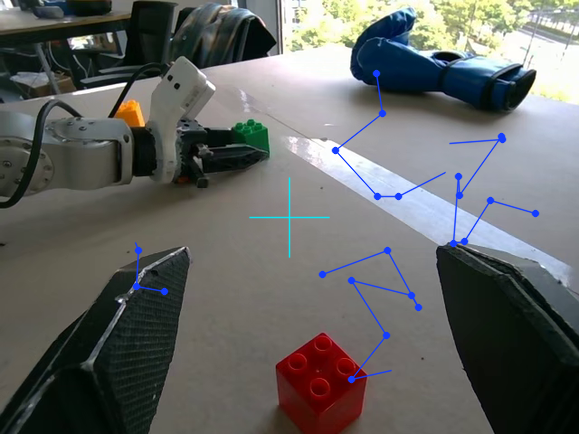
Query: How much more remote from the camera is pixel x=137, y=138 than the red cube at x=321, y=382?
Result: Roughly 0.165 m.
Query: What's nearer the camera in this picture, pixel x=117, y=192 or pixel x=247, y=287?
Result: Pixel x=247, y=287.
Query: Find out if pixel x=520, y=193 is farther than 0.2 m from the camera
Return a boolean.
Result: True
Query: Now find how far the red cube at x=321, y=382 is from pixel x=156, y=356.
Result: Roughly 0.101 m.
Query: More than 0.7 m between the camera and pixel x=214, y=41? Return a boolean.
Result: True
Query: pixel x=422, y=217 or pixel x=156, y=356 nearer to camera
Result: Pixel x=156, y=356.
